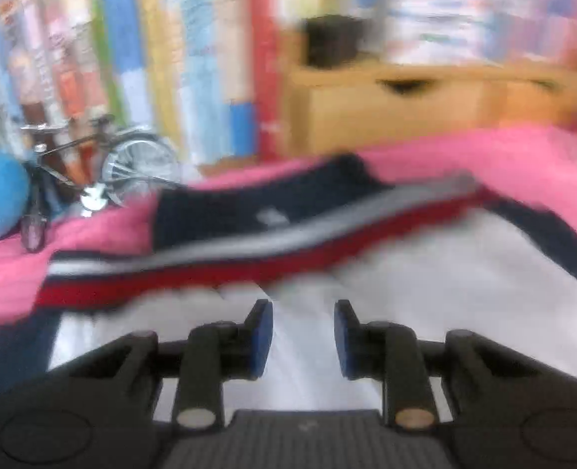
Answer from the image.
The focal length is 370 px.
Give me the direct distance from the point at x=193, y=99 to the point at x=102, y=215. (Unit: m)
0.131 meters
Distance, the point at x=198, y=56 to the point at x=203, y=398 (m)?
0.298 meters
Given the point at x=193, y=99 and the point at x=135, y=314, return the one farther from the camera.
the point at x=193, y=99
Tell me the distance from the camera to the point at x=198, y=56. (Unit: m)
0.292 meters
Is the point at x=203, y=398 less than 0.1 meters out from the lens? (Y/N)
Y
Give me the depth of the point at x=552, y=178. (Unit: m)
0.313 meters
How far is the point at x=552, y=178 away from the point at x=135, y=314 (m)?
0.391 meters
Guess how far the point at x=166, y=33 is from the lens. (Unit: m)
0.272 meters
